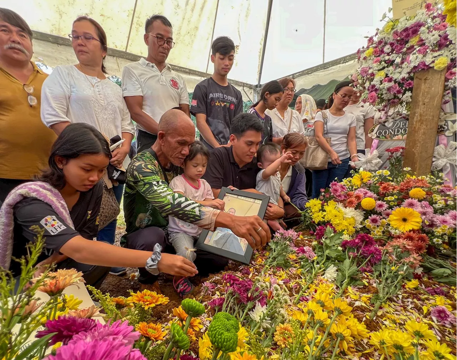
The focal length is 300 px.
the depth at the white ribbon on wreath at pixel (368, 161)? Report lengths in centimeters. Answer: 195.8 centimeters
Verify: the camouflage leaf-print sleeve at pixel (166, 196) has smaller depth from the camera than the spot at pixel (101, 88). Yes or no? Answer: yes
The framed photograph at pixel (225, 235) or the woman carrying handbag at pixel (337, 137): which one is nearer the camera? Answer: the framed photograph
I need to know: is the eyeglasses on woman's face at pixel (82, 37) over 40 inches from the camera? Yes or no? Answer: yes
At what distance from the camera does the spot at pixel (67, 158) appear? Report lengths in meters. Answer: 1.138 meters
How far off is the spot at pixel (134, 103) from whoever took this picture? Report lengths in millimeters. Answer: 1876 millimeters
